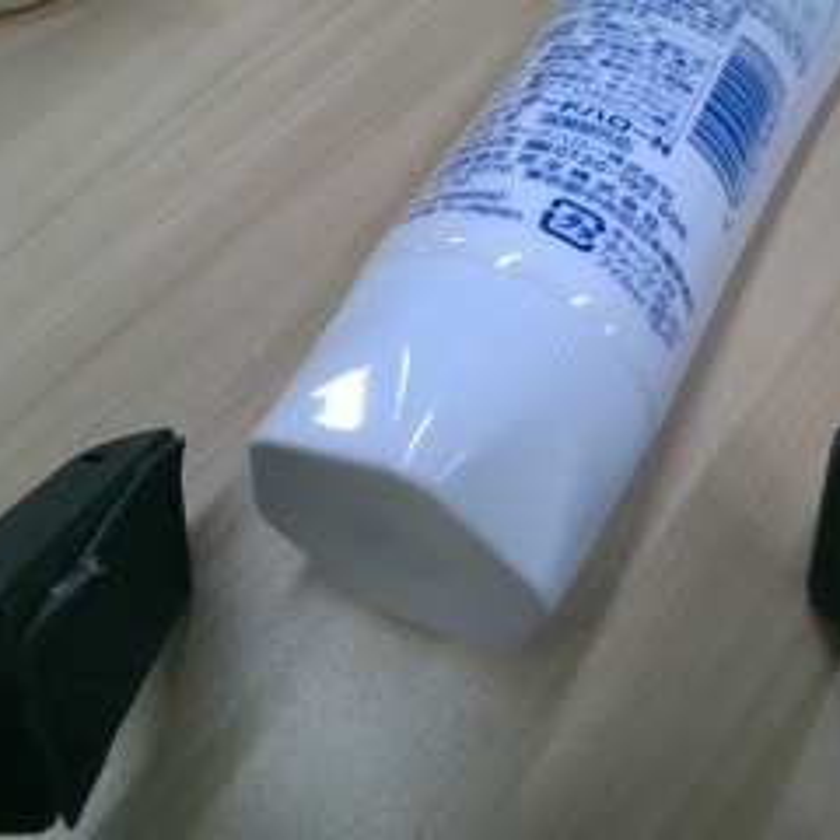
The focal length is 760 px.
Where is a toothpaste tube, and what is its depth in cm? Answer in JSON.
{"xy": [505, 435], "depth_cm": 6.8}
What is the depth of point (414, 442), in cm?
6.6
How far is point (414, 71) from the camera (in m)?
0.148
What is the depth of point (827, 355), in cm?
11.6
